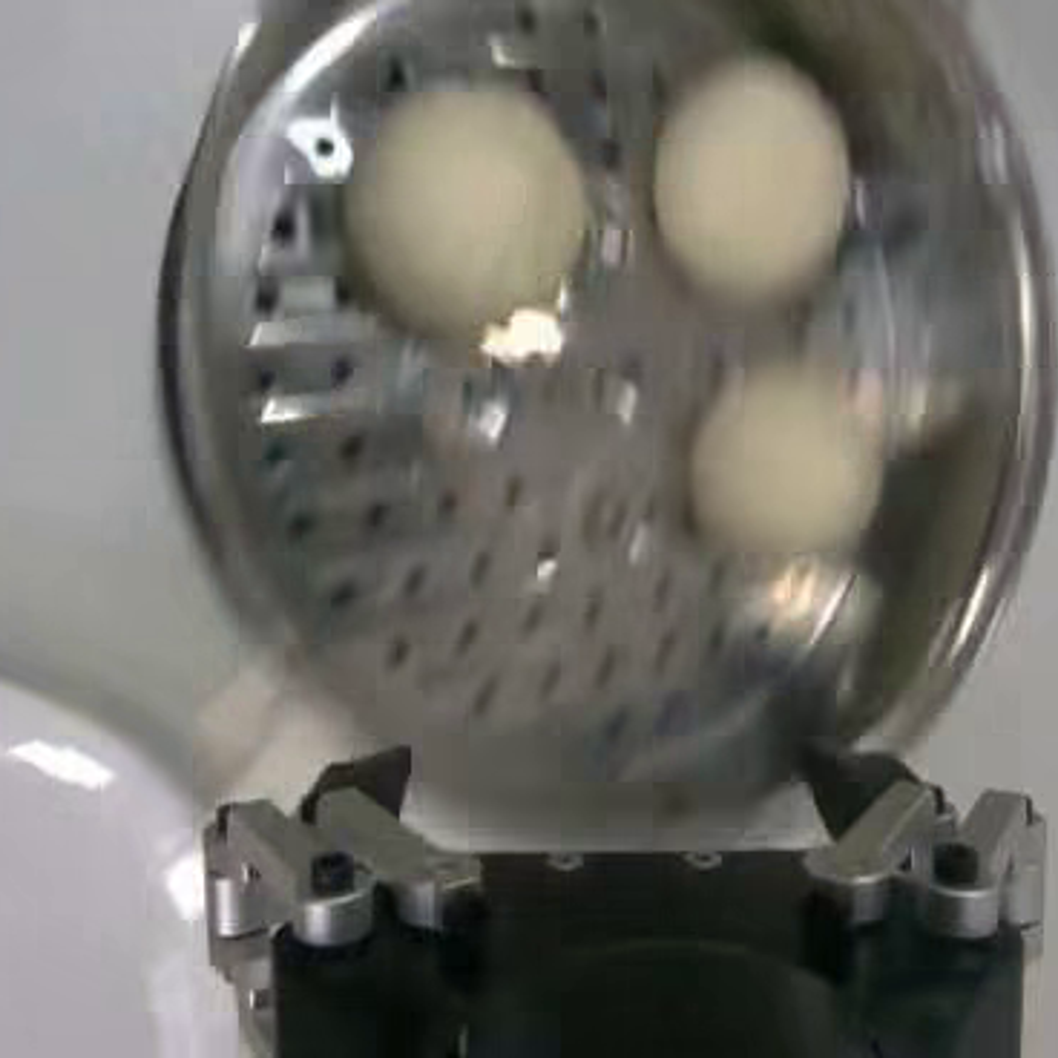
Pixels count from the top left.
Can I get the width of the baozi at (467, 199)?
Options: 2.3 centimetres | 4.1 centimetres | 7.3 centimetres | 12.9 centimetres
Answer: 7.3 centimetres
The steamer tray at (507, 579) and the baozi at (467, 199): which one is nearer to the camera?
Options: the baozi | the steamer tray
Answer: the baozi
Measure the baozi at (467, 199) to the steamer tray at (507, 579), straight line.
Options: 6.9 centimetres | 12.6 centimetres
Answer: 12.6 centimetres
